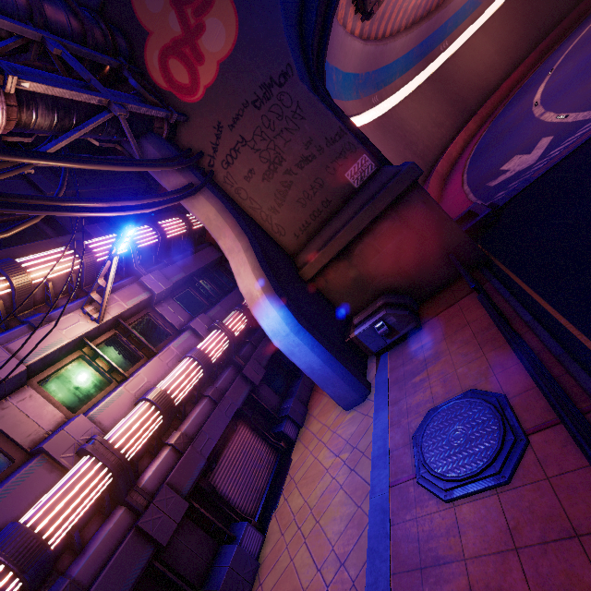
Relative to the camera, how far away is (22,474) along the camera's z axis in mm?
5477

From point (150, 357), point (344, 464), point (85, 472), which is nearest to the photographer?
point (85, 472)

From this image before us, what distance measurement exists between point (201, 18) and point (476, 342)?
12592 mm

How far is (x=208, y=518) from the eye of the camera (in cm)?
719

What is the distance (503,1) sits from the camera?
34.3 metres

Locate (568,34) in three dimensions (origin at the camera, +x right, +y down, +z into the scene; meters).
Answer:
(29.95, -28.64, 32.44)

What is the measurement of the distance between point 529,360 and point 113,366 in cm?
901

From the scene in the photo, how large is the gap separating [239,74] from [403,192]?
6660mm

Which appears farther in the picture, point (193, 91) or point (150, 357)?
point (193, 91)

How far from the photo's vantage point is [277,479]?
925cm

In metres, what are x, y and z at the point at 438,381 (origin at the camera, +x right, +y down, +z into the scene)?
(3.39, 2.05, 7.01)

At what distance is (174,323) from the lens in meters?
10.5

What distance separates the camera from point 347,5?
15461 mm

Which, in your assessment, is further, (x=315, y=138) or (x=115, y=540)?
(x=315, y=138)

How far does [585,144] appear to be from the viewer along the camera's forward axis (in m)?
10.6

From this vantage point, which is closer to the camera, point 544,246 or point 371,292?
point 544,246

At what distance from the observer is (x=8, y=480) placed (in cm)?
534

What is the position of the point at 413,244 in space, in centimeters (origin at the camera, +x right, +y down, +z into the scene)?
(399, -174, 1002)

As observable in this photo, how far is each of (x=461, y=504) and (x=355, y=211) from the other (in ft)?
27.3

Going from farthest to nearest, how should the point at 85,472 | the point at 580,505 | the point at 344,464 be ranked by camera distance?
1. the point at 344,464
2. the point at 85,472
3. the point at 580,505

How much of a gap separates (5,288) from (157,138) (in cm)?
632

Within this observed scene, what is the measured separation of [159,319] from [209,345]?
220cm

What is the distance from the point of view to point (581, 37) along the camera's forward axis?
26.2m
